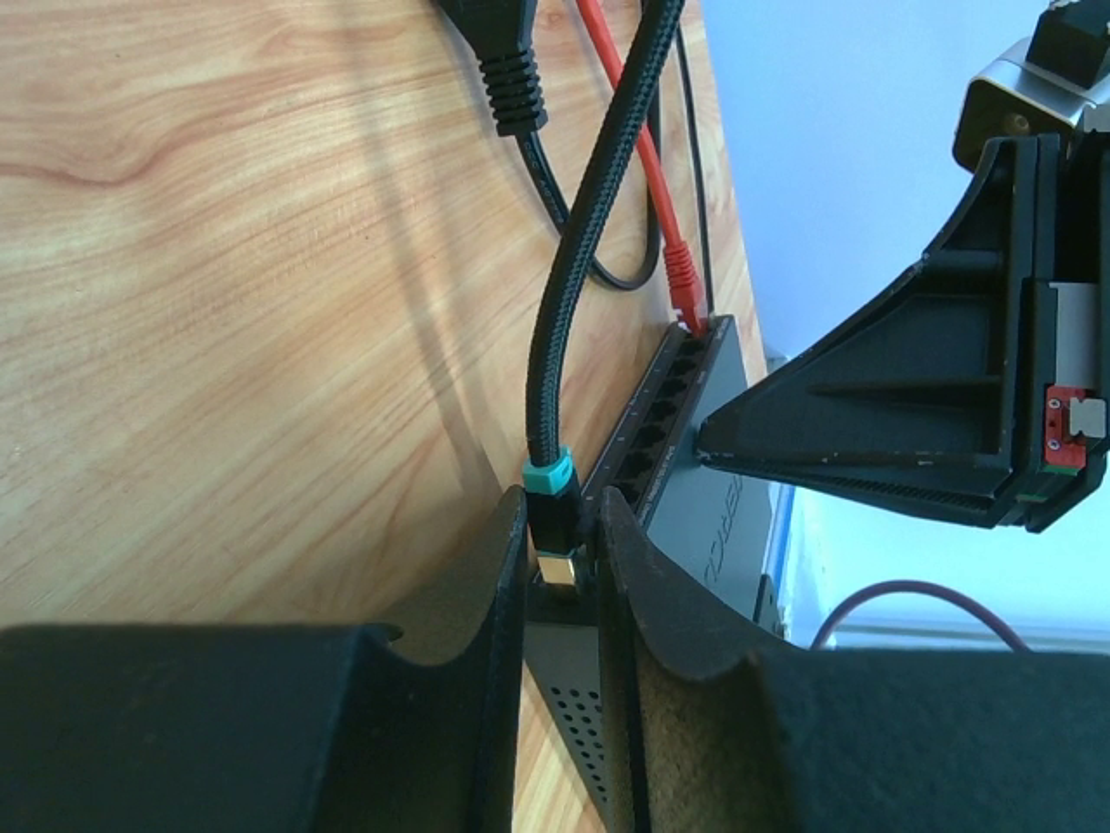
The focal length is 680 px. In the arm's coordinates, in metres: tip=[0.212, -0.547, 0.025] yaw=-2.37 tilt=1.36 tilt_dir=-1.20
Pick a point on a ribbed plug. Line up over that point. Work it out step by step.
Ribbed plug: pixel (503, 70)
Spot straight below the gripper: (561, 514)
Gap right in the image ~ -0.029 m
Gap up in the image ~ 0.094 m
Image right, in the arm's axes = (cos(yaw), sin(yaw)) = (cos(-2.37), sin(-2.37)) = (-0.717, -0.697)
Image up, in the arm's axes = (-sin(yaw), cos(yaw)) = (0.697, -0.717)
Move = gap right * image right + gap up * image up = -0.029 * (-0.717, -0.697) + 0.094 * (0.697, -0.717) = (0.086, -0.047) m
New position = tip + move = (0.212, -0.547) + (0.086, -0.047) = (0.298, -0.594) m
Length of the move = sqrt(0.086**2 + (-0.047)**2) = 0.098 m
Already lined up (within 0.02 m)? 0.098 >= 0.02, so no
